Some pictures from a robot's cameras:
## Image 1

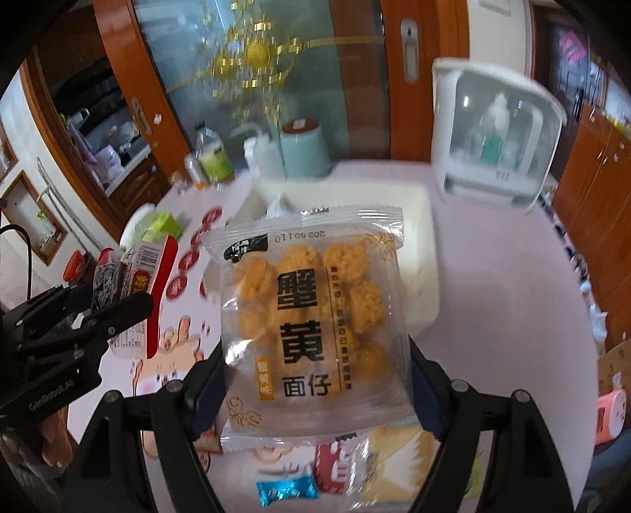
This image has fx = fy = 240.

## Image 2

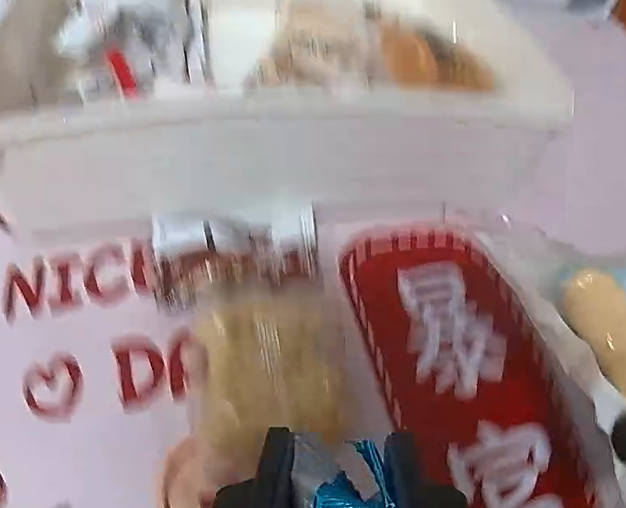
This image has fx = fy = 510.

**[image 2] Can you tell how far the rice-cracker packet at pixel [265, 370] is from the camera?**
Close to 20.5 centimetres.

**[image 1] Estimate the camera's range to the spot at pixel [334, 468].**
Roughly 22.4 centimetres from the viewpoint.

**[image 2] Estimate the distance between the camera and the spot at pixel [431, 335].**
That's 25.8 centimetres.

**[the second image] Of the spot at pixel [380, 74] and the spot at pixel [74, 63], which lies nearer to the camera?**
Pretty sure it's the spot at pixel [380, 74].

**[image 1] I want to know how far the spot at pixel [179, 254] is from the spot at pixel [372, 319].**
I get 52.2 centimetres.

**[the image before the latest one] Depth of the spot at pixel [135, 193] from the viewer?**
115.8 centimetres from the camera.

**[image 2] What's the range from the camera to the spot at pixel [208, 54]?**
Roughly 37.3 centimetres from the viewpoint.

